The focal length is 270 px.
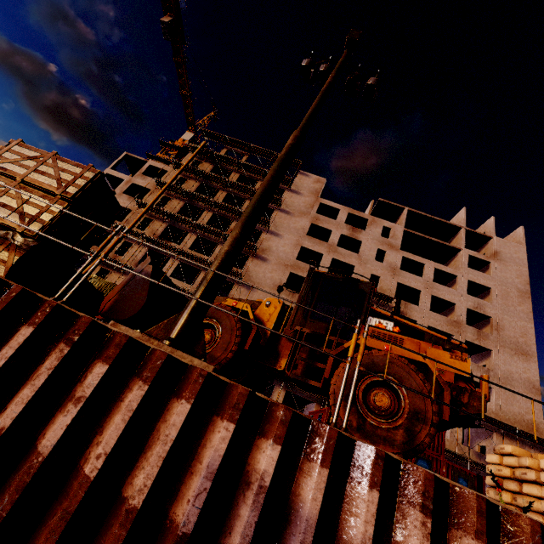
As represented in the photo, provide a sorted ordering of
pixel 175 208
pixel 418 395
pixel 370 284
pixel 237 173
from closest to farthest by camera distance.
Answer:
pixel 418 395 → pixel 370 284 → pixel 175 208 → pixel 237 173

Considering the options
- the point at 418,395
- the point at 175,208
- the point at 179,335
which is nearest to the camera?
the point at 179,335

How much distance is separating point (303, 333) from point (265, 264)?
2488 centimetres

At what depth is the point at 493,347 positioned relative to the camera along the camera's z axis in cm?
2883

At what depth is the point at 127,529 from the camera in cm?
232

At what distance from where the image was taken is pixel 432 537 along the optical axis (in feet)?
8.14

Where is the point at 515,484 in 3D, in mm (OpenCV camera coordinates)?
(4456, 3880, 4977)

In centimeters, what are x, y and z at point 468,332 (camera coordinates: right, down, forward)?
(2128, 657, 2942)

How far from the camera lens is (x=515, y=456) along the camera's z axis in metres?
5.27

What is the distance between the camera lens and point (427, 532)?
97.2 inches

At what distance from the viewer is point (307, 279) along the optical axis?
26.2 feet

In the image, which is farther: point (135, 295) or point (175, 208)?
point (175, 208)

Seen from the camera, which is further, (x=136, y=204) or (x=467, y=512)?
(x=136, y=204)

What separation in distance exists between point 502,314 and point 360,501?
38039 millimetres

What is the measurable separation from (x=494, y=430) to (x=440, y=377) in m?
28.8

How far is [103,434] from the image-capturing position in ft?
8.81

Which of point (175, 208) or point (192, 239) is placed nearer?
point (192, 239)

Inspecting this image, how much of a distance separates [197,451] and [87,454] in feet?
3.40

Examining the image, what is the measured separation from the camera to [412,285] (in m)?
31.8

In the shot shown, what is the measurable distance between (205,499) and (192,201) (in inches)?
1422

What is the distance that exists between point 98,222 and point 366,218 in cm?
3521

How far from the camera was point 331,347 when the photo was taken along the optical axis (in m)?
6.66

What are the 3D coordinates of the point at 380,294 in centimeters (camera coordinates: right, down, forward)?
(1170, 243, 2936)
